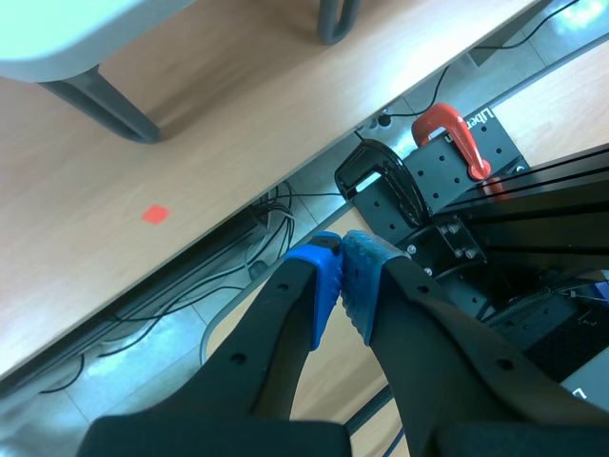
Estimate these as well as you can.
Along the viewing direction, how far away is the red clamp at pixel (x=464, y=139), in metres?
0.405

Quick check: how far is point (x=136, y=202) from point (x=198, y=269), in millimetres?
224

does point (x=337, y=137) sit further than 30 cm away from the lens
yes

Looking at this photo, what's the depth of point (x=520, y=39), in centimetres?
125.5

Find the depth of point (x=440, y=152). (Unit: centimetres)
42.0

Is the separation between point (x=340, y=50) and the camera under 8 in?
no

